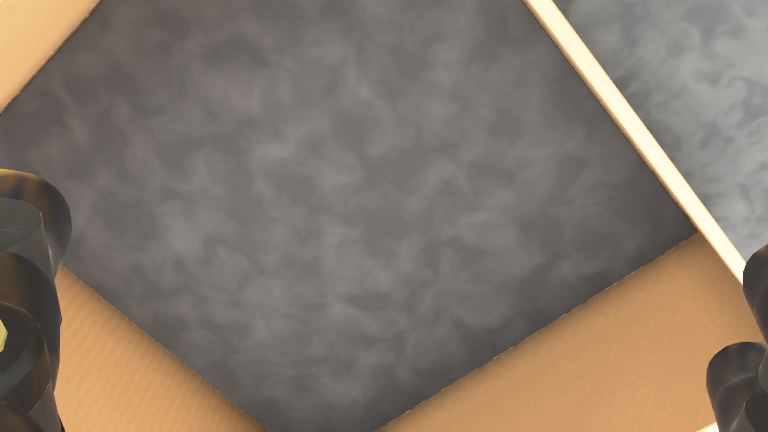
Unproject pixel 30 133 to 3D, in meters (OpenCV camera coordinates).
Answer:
(-0.338, -0.079, 0.640)

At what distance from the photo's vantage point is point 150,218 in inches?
26.64

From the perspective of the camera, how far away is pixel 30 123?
2.083 feet

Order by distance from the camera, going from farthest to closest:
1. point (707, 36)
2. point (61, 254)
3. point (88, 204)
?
point (88, 204) → point (707, 36) → point (61, 254)

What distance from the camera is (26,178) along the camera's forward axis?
152mm

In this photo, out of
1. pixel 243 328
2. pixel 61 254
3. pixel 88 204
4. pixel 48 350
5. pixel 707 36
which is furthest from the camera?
pixel 243 328

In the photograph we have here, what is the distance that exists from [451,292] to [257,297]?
207 mm

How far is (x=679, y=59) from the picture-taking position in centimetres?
59.1

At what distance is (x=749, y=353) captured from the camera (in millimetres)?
165

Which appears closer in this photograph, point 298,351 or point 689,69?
point 689,69

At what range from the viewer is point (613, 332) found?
0.640 meters

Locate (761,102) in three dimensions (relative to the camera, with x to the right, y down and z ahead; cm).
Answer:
(34.2, -10.3, 60.5)

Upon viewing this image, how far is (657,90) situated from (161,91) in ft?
1.482

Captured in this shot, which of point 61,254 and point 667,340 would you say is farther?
point 667,340

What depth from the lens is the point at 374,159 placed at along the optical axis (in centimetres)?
63.5

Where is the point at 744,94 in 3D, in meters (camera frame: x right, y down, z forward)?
(0.325, -0.109, 0.602)

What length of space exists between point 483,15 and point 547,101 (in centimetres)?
9.7

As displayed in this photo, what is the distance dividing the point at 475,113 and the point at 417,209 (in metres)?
0.112

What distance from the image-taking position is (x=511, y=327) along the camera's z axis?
2.354ft

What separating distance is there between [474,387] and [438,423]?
55 millimetres

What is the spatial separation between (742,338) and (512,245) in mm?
220

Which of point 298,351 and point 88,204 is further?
point 298,351

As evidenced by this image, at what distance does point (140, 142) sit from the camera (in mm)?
638
